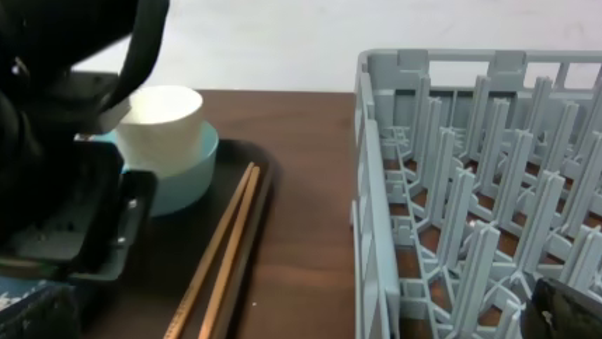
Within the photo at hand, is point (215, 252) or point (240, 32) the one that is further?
point (240, 32)

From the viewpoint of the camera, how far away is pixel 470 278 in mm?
247

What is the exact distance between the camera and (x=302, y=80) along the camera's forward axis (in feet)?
1.999

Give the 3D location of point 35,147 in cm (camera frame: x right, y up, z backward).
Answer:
(-11.8, 1.0, -19.9)

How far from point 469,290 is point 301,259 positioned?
0.131 m

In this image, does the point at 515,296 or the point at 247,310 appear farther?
the point at 247,310

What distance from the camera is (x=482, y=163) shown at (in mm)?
418

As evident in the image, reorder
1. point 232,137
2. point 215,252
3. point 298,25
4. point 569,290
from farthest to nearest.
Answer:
1. point 298,25
2. point 232,137
3. point 215,252
4. point 569,290

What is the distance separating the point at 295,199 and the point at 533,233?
0.193 m

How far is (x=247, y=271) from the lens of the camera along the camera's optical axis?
33.6 centimetres

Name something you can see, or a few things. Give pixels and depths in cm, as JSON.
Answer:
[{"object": "rack wall", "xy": [382, 213], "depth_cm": 22.9}]

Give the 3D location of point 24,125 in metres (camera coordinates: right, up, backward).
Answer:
(-0.118, 0.019, -0.190)

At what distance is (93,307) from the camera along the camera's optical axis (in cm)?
30.3

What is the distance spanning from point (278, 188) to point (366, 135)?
0.147m

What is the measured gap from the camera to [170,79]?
626 mm

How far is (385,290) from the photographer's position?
18.6 cm

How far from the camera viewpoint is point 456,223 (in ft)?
0.970

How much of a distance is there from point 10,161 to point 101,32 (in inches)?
2.61
